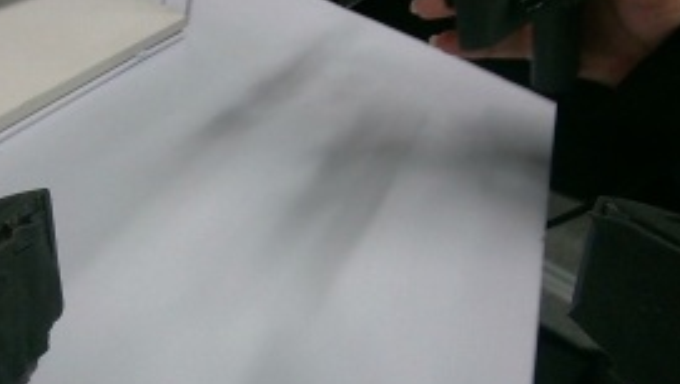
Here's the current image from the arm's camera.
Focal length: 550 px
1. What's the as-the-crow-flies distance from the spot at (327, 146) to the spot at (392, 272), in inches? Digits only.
3.9
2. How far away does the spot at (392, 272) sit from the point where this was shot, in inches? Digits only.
10.9
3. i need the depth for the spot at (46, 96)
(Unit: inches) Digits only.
10.7
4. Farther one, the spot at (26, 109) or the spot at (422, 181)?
spot at (422, 181)
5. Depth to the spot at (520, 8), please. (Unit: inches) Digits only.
8.7
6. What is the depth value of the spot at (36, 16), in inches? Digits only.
12.5
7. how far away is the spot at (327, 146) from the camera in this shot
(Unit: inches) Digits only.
13.3
